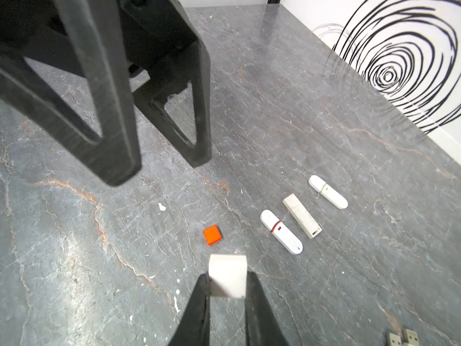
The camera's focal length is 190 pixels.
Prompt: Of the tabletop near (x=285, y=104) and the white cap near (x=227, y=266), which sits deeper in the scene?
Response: My answer is the tabletop.

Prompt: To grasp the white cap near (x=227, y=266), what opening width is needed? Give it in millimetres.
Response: About 18 mm, judging by the image.

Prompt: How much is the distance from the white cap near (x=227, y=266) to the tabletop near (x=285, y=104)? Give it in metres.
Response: ~0.342 m

